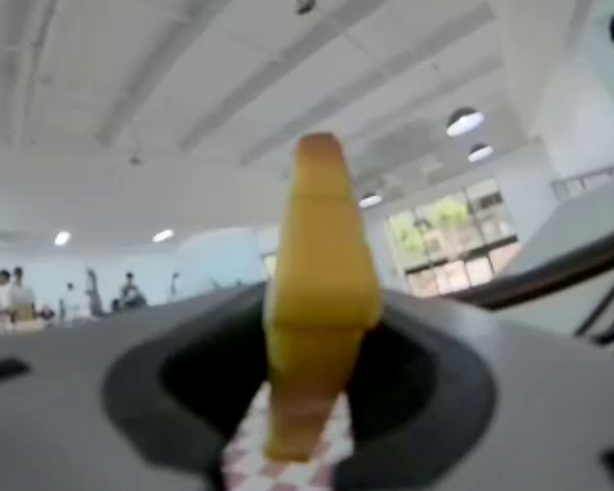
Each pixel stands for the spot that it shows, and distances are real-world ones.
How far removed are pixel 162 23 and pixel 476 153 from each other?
6266mm

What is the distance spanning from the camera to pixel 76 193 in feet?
12.789

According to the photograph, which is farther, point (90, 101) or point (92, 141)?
point (92, 141)

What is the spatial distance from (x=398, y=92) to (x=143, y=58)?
12.914 feet

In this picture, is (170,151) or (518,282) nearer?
(518,282)

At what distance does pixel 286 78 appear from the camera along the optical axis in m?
3.440

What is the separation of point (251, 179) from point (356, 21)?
4.016 metres

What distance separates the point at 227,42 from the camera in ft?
8.491

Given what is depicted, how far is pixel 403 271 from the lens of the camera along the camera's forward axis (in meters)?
7.841

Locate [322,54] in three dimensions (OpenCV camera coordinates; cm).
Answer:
(21.6, -242.0, 309.8)

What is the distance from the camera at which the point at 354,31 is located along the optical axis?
2.770 meters

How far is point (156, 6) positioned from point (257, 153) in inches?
141.72

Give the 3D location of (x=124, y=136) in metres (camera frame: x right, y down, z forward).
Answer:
(-2.829, -1.501, 3.689)

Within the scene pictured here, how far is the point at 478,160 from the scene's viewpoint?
5.770 metres

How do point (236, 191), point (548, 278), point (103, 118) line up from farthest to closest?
point (236, 191) → point (103, 118) → point (548, 278)

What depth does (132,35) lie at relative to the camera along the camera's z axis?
79.36 inches

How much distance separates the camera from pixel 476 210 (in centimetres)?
619.5

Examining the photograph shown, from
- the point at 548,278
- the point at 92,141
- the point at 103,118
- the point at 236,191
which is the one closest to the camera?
the point at 548,278

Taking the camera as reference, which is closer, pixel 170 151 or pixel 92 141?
pixel 92 141

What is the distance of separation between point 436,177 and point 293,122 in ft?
12.517

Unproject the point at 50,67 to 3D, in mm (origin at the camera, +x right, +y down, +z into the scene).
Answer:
(-2706, -1592, 1928)

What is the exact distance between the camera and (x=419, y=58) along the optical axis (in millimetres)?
3375

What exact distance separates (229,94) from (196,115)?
0.686 metres
